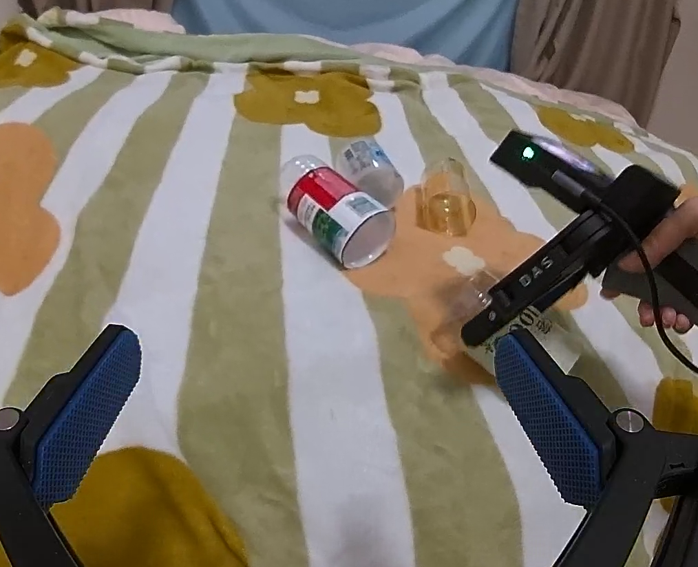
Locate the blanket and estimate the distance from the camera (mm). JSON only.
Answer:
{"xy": [217, 339], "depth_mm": 313}

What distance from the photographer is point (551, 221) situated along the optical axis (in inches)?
20.84

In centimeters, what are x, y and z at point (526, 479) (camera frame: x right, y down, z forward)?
(12.7, 14.4, 26.3)

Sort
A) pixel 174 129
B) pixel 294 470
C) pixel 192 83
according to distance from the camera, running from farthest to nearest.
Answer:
pixel 192 83 → pixel 174 129 → pixel 294 470

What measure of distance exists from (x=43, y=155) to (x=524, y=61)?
1326 millimetres

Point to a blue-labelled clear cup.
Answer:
(371, 168)

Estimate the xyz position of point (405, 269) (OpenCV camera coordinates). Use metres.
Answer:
(0.056, -0.013, 0.415)

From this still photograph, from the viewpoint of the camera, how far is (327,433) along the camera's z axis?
0.272m

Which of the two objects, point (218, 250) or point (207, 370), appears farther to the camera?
point (218, 250)

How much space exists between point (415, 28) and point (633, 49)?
2.720ft

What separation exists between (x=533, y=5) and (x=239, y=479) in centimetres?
141.0

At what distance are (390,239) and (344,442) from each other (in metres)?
0.208

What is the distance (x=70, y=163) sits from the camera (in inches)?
16.39

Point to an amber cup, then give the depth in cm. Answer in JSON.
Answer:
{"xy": [447, 201], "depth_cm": 46.3}

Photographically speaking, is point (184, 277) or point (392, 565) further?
point (184, 277)

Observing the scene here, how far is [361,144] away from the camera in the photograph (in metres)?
0.473

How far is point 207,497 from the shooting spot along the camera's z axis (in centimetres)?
22.0

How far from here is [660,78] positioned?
3.611 ft

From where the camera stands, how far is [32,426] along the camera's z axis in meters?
0.062

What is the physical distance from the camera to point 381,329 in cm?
35.3
